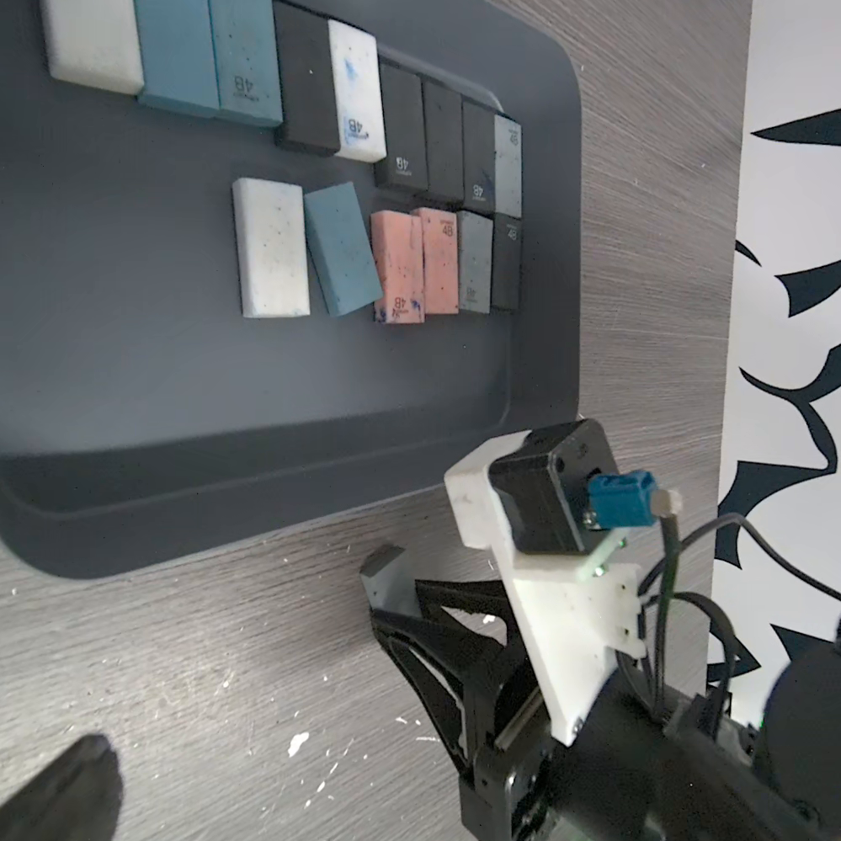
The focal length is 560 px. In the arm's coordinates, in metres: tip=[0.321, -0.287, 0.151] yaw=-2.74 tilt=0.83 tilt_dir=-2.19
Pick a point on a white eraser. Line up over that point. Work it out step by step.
White eraser: at (86, 8)
Going straight down, the gripper lands at: (111, 589)
Offset right in the picture ≈ -0.008 m
Offset up in the picture ≈ 0.164 m
Picture right, in the arm's axes = (cos(yaw), sin(yaw)) = (cos(-2.74), sin(-2.74)) = (-0.920, -0.391)
Picture up, in the arm's axes = (-sin(yaw), cos(yaw)) = (0.391, -0.920)
Move = offset right * picture right + offset up * picture up = -0.008 * (-0.920, -0.391) + 0.164 * (0.391, -0.920) = (0.071, -0.148) m
Goal = tip + move = (0.321, -0.287) + (0.071, -0.148) = (0.392, -0.435) m
Length of the move = sqrt(0.071^2 + (-0.148)^2) = 0.164 m
Lined up to begin with (within 0.02 m)? 0.164 >= 0.02, so no
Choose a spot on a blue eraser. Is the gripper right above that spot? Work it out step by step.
Blue eraser: at (338, 240)
Going straight down, the gripper lands at: (111, 589)
Offset right in the picture ≈ 0.084 m
Offset up in the picture ≈ 0.120 m
Picture right, in the arm's axes = (cos(yaw), sin(yaw)) = (cos(-2.74), sin(-2.74)) = (-0.920, -0.391)
Picture up, in the arm's axes = (-sin(yaw), cos(yaw)) = (0.391, -0.920)
Move = offset right * picture right + offset up * picture up = 0.084 * (-0.920, -0.391) + 0.120 * (0.391, -0.920) = (-0.030, -0.143) m
Goal = tip + move = (0.321, -0.287) + (-0.030, -0.143) = (0.291, -0.430) m
Length of the move = sqrt((-0.030)^2 + (-0.143)^2) = 0.146 m
Lined up (within 0.02 m)? 0.146 >= 0.02, so no
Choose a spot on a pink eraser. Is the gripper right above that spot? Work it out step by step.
Pink eraser: at (439, 229)
Going straight down, the gripper lands at: (111, 589)
Offset right in the picture ≈ 0.144 m
Offset up in the picture ≈ 0.135 m
Picture right, in the arm's axes = (cos(yaw), sin(yaw)) = (cos(-2.74), sin(-2.74)) = (-0.920, -0.391)
Picture up, in the arm's axes = (-sin(yaw), cos(yaw)) = (0.391, -0.920)
Move = offset right * picture right + offset up * picture up = 0.144 * (-0.920, -0.391) + 0.135 * (0.391, -0.920) = (-0.080, -0.181) m
Goal = tip + move = (0.321, -0.287) + (-0.080, -0.181) = (0.241, -0.468) m
Length of the move = sqrt((-0.080)^2 + (-0.181)^2) = 0.198 m
Lined up (within 0.02 m)? 0.198 >= 0.02, so no
